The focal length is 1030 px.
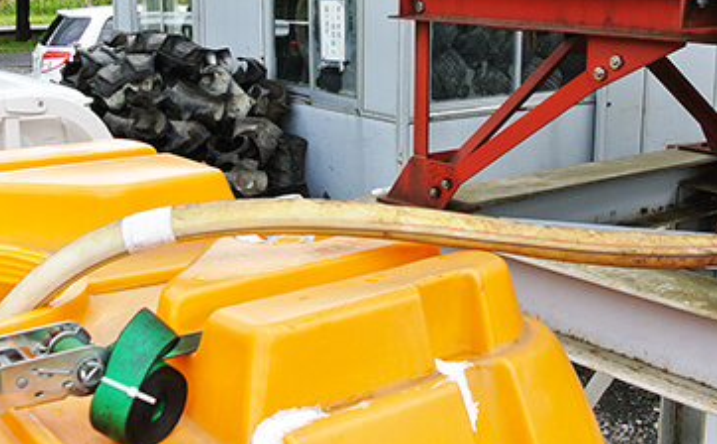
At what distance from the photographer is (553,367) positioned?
1.69 metres

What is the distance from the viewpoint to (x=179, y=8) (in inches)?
428

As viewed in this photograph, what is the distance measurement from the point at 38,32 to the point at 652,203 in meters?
25.7

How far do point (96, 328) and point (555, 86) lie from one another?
285 inches

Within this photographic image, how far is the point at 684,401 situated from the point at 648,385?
11 centimetres

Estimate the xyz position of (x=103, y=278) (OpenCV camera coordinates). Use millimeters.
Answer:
(-502, 111, 2026)

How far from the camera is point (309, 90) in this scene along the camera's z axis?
901 cm

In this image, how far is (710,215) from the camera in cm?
446

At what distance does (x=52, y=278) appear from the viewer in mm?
1663

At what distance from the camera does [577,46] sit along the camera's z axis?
392 centimetres

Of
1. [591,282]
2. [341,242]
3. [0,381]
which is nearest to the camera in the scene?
[0,381]

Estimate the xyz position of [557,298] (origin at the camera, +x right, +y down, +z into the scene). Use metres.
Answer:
(0.62, 0.24, 3.24)

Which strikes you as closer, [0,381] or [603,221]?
[0,381]

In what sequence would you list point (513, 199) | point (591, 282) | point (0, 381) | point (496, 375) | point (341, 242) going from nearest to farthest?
point (0, 381)
point (496, 375)
point (341, 242)
point (591, 282)
point (513, 199)

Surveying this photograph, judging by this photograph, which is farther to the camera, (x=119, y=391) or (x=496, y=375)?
(x=496, y=375)

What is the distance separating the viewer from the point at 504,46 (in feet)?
27.1

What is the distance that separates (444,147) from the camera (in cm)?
798

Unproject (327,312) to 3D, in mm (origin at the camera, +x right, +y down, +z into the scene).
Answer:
(-44, 128, 1462)

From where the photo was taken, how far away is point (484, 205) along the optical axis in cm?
396

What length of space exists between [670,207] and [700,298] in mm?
1667

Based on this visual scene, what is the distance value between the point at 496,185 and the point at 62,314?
2738 mm

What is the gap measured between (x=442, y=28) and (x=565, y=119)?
133cm

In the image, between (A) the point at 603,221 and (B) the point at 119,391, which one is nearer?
(B) the point at 119,391
